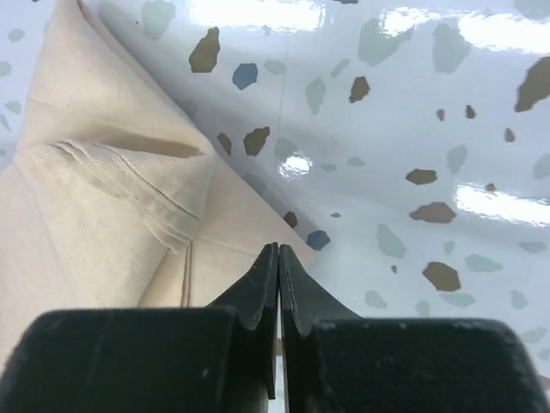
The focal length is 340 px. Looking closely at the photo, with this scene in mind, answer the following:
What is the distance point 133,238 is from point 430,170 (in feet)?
0.458

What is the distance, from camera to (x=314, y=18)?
0.154m

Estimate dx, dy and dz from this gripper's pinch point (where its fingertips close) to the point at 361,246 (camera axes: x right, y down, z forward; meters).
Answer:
(0.047, 0.002, 0.043)

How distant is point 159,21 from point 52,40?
5.2 centimetres

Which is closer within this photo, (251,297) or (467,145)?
(251,297)

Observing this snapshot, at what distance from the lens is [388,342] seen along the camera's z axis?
32mm

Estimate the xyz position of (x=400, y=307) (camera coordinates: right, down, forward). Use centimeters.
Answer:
(7.0, 5.7, 19.9)

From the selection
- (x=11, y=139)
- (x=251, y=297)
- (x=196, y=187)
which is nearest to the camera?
(x=251, y=297)

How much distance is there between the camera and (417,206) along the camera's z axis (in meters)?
0.172

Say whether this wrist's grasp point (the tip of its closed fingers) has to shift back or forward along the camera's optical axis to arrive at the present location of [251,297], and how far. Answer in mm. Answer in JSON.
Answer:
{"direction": "back", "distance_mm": 62}

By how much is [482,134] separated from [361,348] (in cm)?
15.1

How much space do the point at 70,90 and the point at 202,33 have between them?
0.233 ft

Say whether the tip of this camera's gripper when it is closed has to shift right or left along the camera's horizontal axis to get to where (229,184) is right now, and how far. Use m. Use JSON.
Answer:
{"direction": "left", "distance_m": 0.025}

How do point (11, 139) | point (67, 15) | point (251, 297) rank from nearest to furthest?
point (251, 297) < point (67, 15) < point (11, 139)

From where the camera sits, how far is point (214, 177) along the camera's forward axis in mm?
168

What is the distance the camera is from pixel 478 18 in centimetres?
13.4

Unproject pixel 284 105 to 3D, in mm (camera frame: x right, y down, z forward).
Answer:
(2, -55, 175)

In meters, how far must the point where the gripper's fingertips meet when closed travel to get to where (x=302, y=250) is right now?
0.035

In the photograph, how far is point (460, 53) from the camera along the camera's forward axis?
0.140 metres

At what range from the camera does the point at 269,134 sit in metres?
0.185

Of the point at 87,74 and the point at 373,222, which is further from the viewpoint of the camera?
the point at 373,222

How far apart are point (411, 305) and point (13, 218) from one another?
0.232 meters

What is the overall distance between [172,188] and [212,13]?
0.099 m

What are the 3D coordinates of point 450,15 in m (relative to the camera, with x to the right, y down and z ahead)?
(0.069, -0.080, 0.136)

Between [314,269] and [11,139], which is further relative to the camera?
[11,139]

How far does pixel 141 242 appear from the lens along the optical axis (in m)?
0.142

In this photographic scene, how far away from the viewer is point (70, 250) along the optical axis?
0.152m
